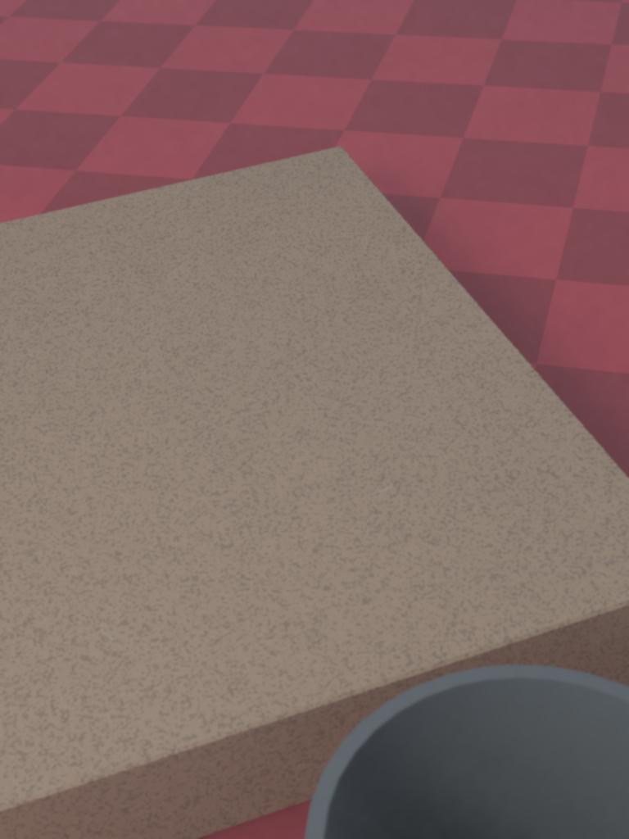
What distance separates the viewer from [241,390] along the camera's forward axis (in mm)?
391

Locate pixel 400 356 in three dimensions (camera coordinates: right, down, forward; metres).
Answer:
(0.025, -0.019, 0.399)

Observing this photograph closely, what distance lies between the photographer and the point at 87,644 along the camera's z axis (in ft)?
1.041

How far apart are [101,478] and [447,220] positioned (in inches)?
8.36

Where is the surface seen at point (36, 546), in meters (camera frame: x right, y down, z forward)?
(-0.070, 0.032, 0.345)

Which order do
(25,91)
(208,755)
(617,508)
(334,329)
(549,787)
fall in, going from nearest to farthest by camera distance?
(549,787) < (208,755) < (617,508) < (334,329) < (25,91)

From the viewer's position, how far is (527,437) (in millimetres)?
367

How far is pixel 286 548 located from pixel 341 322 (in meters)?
0.099

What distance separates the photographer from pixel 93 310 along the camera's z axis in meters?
0.429

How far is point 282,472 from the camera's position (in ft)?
1.186

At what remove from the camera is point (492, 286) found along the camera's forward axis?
48.5 centimetres

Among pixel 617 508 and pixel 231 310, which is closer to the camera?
pixel 617 508

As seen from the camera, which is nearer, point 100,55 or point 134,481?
point 134,481

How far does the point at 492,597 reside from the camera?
321mm

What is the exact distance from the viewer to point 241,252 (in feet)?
1.479

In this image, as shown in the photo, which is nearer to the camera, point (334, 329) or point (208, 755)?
point (208, 755)

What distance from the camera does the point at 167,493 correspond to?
1.173ft

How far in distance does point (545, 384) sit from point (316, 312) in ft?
0.253

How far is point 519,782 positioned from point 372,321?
192mm

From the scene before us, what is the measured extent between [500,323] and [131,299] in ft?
0.414

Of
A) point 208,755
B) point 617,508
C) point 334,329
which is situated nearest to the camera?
point 208,755

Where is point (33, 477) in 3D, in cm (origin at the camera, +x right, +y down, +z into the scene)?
(-7.5, 1.5, 36.6)

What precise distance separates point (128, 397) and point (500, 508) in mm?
114
